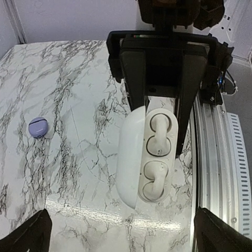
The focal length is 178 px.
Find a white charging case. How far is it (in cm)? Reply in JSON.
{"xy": [130, 157], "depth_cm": 10.0}
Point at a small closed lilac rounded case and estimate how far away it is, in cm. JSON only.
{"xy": [38, 127], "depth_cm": 37.3}
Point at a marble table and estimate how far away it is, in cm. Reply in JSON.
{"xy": [81, 78], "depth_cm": 48.5}
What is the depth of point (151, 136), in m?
0.114
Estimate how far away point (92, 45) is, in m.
0.587
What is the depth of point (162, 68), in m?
0.148
